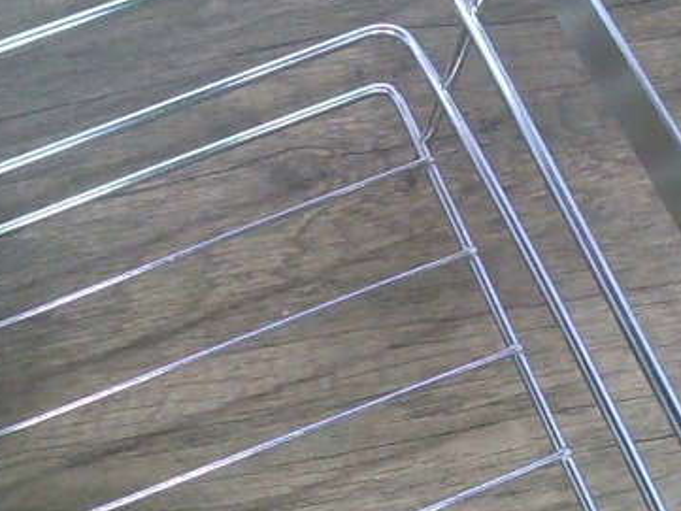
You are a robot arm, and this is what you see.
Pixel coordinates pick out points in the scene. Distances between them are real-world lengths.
Measure how far the point at (383,202) and the point at (27,176) are from each other. 12.2 cm
Does the camera see the point at (204,493) from a shorter distance than the point at (631,10)? (Y/N) Y
the depth at the point at (380,106)? 25.2 cm
I want to know how far the point at (142,264) is from the camera. 23.9 cm
